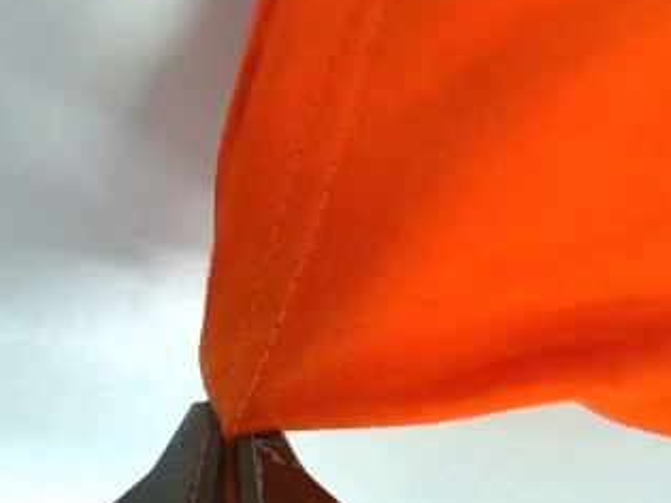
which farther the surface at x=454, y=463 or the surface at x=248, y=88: the surface at x=454, y=463
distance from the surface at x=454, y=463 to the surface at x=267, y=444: 11.5 cm
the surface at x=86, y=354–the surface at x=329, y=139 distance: 6.9 cm
